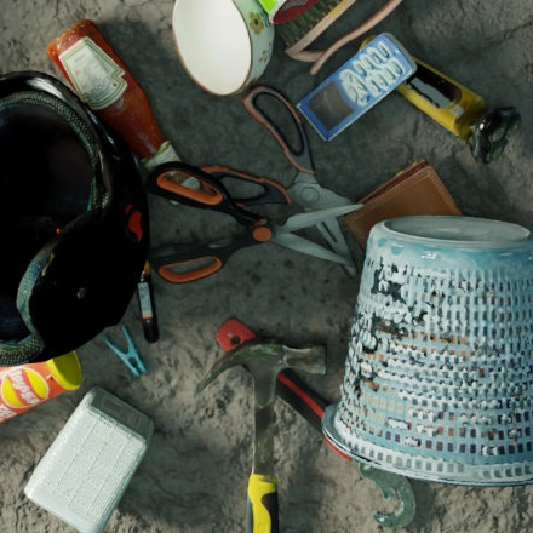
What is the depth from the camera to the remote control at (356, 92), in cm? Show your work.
Edge pixels: (309, 123), (403, 47)
Actual size parallel to the image plane ≈ 11.6 cm
Apparent size = √((403 − 309)² + (123 − 47)²) = 121 px
Focal length ≈ 1110 px
Depth = focal length × actual size / apparent size = 1110 × 11.6 / 121 = 106.4 cm
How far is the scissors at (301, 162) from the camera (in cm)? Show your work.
Edge pixels: (253, 86), (354, 275)
Actual size parallel to the image plane ≈ 21.5 cm
Apparent size = √((354 − 253)² + (275 − 86)²) = 214 px
Depth = focal length × actual size / apparent size = 1110 × 21.5 / 214 = 111.5 cm
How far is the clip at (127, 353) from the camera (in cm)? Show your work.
Edge pixels: (119, 325), (144, 373)
Actual size parallel to the image plane ≈ 5.7 cm
Apparent size = √((144 − 119)² + (373 − 325)²) = 54 px
Depth = focal length × actual size / apparent size = 1110 × 5.7 / 54 = 117.2 cm
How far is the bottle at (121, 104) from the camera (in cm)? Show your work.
Edge pixels: (64, 30), (163, 163)
Actual size parallel to the image plane ≈ 16.6 cm
Apparent size = √((163 − 64)² + (163 − 30)²) = 166 px
Depth = focal length × actual size / apparent size = 1110 × 16.6 / 166 = 111.0 cm
